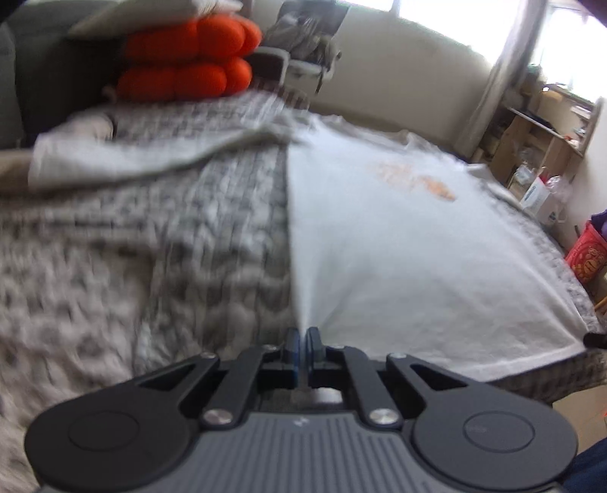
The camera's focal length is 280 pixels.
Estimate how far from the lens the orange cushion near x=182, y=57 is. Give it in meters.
0.468
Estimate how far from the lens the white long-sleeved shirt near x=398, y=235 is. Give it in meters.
0.242
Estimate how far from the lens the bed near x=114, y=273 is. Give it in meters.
0.181
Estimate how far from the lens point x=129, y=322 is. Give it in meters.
0.162
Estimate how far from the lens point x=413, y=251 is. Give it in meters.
0.230
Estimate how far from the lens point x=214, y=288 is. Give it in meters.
0.182
